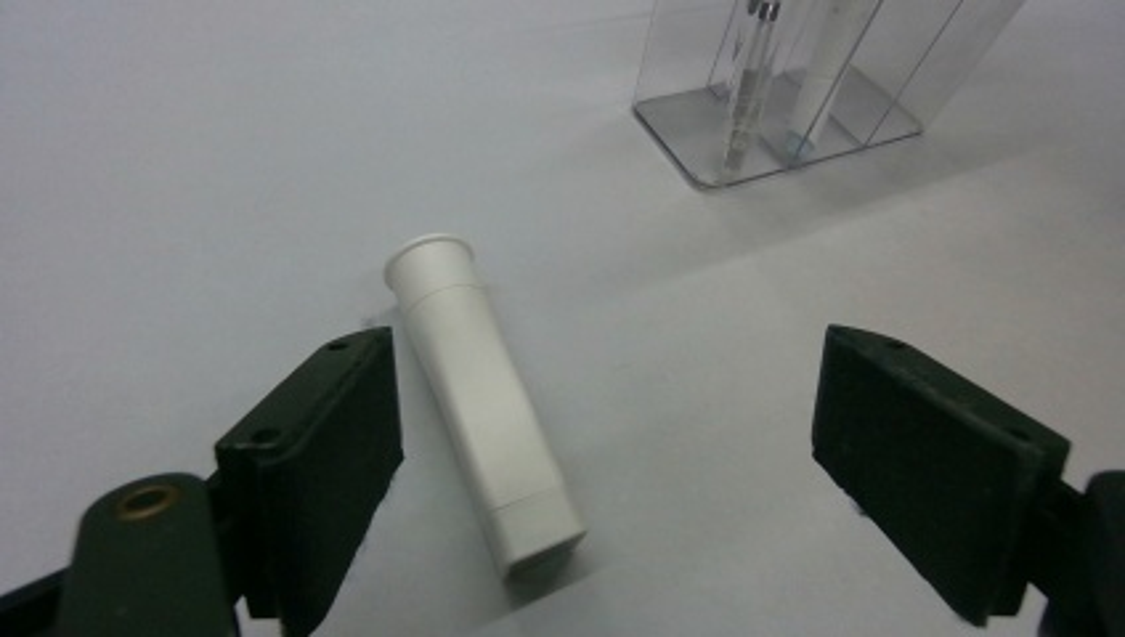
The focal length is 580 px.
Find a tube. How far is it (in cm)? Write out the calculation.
Location: (484, 399)
Opposite edges: (442, 416), (520, 384)
Size in pixels = √((520 - 442)² + (416 - 384)²) = 84 px
Real size ≈ 2.1 cm
Depth = focal length · real size / size in pixels = 580 · 2.1 / 84 = 14.5 cm
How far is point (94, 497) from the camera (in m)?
0.14
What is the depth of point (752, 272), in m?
0.20
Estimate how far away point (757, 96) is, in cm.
18.9
